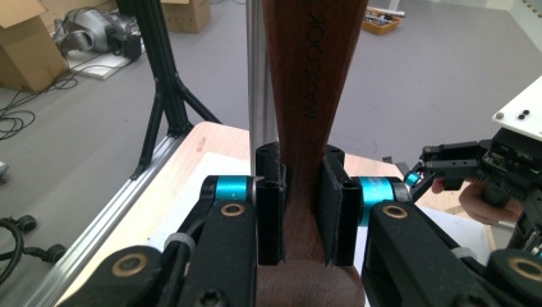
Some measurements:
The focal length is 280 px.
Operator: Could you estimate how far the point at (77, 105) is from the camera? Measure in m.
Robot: 1.66m
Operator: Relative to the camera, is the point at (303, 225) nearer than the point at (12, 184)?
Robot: Yes
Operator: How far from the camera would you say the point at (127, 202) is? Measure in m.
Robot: 1.20m
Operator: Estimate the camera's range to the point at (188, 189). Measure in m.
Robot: 0.48m
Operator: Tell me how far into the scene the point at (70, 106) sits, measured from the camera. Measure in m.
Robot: 1.65m
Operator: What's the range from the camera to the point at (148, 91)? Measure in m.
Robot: 1.77m
